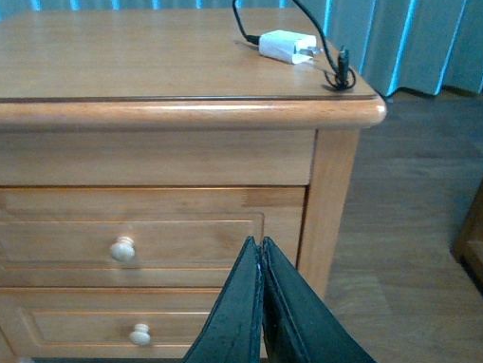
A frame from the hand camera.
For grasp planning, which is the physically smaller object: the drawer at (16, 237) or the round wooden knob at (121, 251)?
the round wooden knob
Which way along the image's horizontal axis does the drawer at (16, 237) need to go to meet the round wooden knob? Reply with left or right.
right
